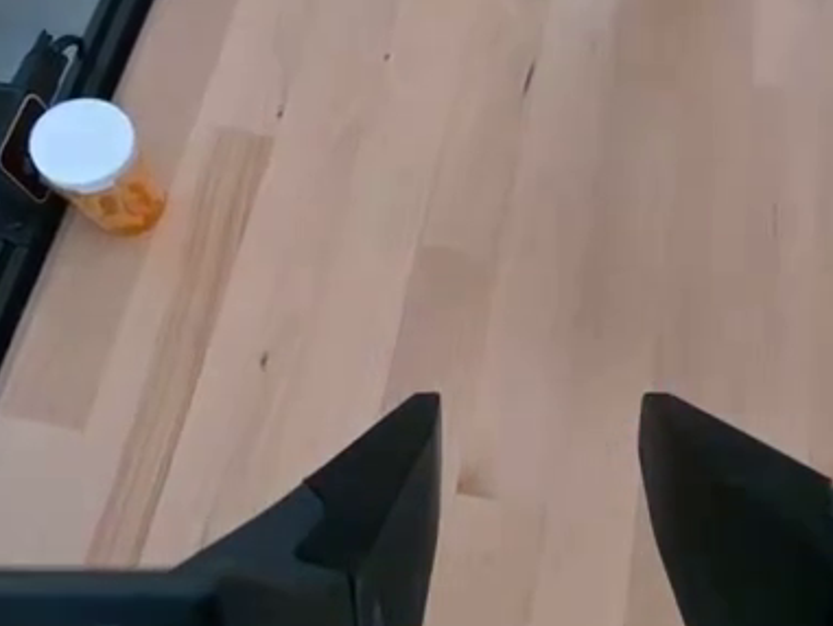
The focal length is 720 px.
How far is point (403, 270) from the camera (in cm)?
39.7
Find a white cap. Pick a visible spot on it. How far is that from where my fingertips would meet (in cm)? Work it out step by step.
Where the fingertips would meet: at (531, 434), depth ≈ 10.9 cm
White cap: at (84, 130), depth ≈ 32.8 cm
Ahead = object depth - fingertip depth = 32.8 - 10.9 = 21.9 cm
Right of the fingertips ≈ -18.5 cm
Down from the fingertips ≈ -10.3 cm
Straight-line distance = sqrt(ahead^2 + right^2 + down^2) = sqrt(21.9^2 + (-18.5)^2 + (-10.3)^2) = 30.5 cm
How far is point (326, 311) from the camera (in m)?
0.384
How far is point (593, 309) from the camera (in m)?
0.403
